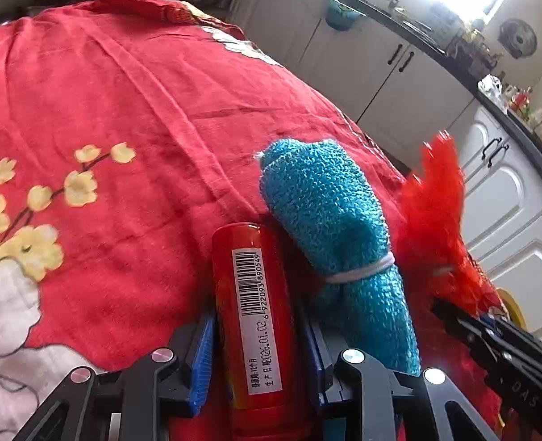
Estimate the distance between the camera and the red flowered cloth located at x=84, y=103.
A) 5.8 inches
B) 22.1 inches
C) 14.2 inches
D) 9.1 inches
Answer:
A)
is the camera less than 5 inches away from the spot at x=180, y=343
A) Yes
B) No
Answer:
A)
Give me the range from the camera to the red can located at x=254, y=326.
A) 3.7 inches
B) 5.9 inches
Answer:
A)
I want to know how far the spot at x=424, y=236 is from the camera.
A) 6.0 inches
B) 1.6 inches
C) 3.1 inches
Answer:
A)
